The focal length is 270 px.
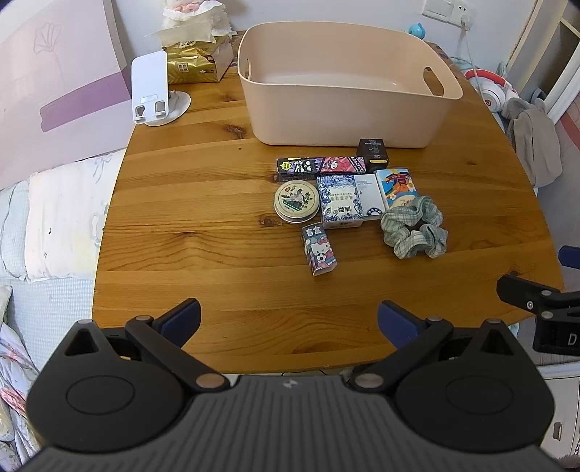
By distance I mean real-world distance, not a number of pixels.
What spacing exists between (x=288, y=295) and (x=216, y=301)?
6.8cm

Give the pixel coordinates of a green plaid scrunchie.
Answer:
[413,232]

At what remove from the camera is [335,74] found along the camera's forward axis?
376 millimetres

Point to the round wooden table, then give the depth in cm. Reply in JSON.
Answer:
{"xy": [203, 232], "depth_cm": 26.9}

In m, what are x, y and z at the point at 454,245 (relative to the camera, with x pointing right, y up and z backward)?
(0.182, -0.001, -0.265)

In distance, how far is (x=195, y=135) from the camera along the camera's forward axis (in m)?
0.324

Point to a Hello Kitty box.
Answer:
(319, 250)

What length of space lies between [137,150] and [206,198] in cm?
15.2

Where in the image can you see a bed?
(54, 225)

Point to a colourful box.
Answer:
[396,187]

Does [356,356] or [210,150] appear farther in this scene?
[210,150]

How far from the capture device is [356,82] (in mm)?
375

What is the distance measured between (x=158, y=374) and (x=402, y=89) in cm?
48.1

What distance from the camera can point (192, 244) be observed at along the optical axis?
0.865 ft

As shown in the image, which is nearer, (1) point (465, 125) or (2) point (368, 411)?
(2) point (368, 411)

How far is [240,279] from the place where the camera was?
0.821ft

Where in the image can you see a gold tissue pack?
(195, 61)

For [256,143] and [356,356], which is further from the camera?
[256,143]

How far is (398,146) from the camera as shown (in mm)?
308

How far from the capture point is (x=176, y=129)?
33.1cm

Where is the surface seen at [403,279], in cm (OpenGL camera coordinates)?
(10.9, -3.4, -25.1)

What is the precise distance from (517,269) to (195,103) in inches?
20.08

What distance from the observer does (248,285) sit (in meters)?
0.248
